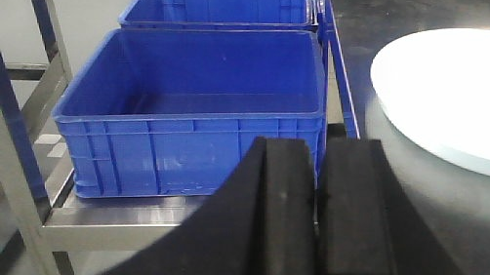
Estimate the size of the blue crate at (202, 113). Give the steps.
Actual size ~ 41.7 cm
Endpoints: (53, 113), (324, 113)
Size in the image = 324 - 53 = 271 px
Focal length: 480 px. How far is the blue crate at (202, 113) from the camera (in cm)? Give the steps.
Depth = focal length * actual size / size in the image = 480 * 41.7 / 271 = 73.9 cm
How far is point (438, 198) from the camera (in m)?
0.302
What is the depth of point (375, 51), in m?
0.468
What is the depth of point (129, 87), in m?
1.082
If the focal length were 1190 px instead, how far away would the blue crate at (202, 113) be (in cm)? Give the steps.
Depth = focal length * actual size / size in the image = 1190 * 41.7 / 271 = 183.1 cm
